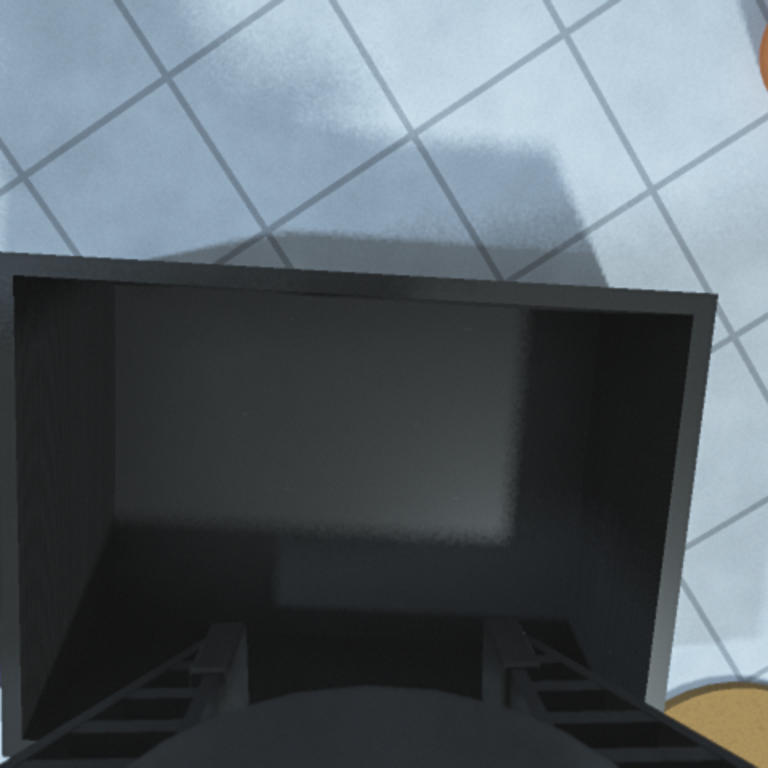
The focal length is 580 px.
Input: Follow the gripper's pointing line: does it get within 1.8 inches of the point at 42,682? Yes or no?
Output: no
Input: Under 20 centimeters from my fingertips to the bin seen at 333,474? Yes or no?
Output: yes
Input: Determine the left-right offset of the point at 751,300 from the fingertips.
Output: 13.4 centimeters to the right, roughly.
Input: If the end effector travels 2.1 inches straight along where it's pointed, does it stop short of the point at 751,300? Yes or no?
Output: yes
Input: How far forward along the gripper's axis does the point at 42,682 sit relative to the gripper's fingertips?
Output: Close to 5.6 centimeters.
